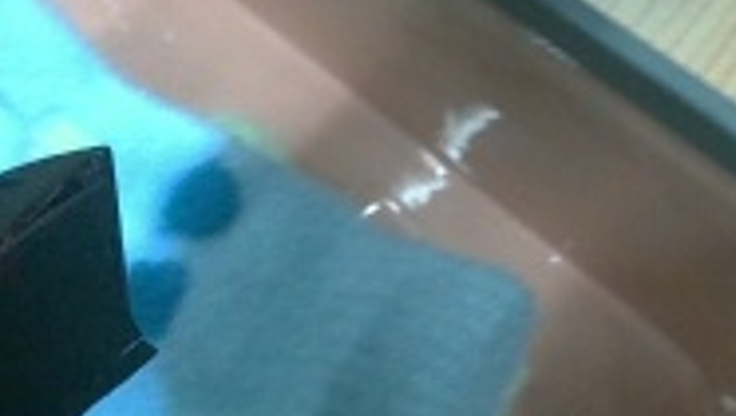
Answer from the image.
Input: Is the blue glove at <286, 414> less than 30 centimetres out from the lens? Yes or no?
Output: yes
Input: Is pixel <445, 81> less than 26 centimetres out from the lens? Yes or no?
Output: yes
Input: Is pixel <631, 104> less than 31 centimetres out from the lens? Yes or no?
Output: yes
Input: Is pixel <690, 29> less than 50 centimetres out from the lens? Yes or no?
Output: yes
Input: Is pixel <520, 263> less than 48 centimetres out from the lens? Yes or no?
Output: yes
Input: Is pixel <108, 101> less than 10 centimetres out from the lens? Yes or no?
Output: no
